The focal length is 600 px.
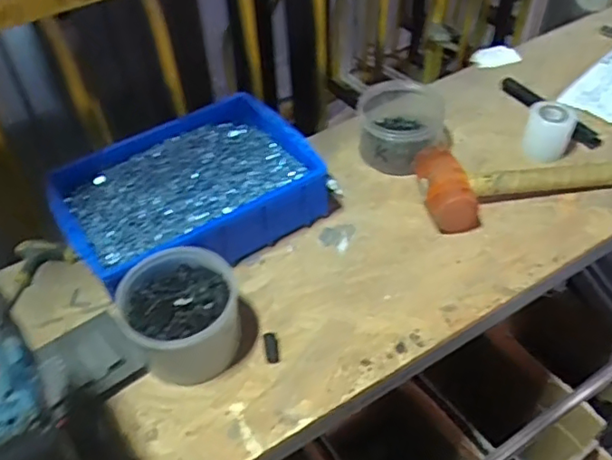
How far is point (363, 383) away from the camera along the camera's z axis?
607mm

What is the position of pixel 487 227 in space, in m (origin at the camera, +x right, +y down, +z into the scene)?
(0.225, -0.003, 0.739)

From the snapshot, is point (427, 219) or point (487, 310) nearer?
point (487, 310)

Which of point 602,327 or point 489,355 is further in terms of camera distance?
point 602,327

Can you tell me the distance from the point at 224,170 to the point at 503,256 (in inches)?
14.18

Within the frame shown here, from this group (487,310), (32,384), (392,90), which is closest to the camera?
(32,384)

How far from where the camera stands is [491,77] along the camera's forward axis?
0.96 metres

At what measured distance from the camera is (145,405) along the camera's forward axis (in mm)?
600

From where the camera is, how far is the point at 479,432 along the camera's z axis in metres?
0.96

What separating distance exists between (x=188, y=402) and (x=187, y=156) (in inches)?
12.61

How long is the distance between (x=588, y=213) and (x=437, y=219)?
19.8 cm

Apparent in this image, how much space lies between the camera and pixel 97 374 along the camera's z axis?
607 millimetres

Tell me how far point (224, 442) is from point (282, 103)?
997 mm

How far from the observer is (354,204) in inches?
30.52

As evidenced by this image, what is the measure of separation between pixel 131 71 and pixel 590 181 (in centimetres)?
67.5

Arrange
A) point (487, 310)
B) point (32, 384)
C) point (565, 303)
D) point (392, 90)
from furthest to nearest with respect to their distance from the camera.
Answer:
point (565, 303), point (392, 90), point (487, 310), point (32, 384)

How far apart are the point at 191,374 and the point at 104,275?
0.447ft

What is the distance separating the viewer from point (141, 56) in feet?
2.95

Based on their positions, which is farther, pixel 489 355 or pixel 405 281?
pixel 489 355

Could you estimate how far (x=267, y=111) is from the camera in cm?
79.9

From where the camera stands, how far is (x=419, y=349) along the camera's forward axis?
63.1 centimetres

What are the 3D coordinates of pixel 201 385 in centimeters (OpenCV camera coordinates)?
(-10.7, 15.9, 60.9)

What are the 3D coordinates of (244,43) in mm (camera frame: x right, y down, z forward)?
(-106, -321, 1028)
